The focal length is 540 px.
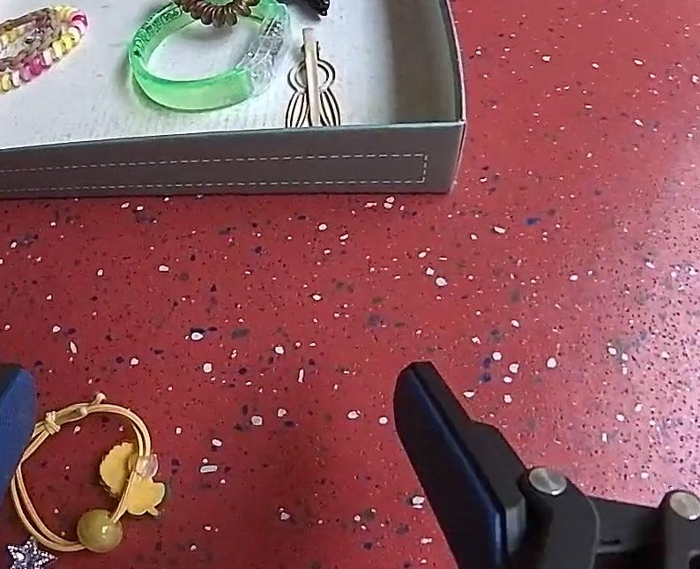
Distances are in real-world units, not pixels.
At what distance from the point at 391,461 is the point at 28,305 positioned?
0.141 metres

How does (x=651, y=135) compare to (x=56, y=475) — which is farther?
(x=651, y=135)

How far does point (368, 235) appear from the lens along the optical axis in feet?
0.613

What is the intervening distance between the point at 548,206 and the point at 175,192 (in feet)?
0.456

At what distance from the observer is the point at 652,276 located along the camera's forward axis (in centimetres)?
17.5

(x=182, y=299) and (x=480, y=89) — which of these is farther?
(x=480, y=89)

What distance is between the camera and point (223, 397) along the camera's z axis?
0.533 ft

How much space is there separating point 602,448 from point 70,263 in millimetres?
197

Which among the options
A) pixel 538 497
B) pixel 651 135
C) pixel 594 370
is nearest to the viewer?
pixel 538 497

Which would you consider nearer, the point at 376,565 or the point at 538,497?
the point at 538,497

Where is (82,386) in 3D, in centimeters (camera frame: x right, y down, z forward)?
(-8.7, 3.6, 16.4)

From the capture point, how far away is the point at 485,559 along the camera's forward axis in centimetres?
7.6

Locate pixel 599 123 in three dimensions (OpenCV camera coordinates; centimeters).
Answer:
(10.9, -6.2, 20.6)

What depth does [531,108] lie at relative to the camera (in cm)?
21.0

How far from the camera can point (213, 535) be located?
0.143m

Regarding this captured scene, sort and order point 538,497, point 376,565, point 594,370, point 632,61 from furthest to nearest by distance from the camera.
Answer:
point 632,61 > point 594,370 > point 376,565 > point 538,497

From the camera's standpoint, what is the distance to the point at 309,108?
0.207 meters

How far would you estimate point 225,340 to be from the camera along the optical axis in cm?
17.1

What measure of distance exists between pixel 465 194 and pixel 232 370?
102mm

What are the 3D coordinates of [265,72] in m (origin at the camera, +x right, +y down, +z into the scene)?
(-0.032, -0.087, 0.210)

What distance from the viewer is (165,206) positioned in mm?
195

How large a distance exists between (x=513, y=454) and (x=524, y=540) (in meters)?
0.017

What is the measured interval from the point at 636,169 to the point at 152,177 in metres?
0.189
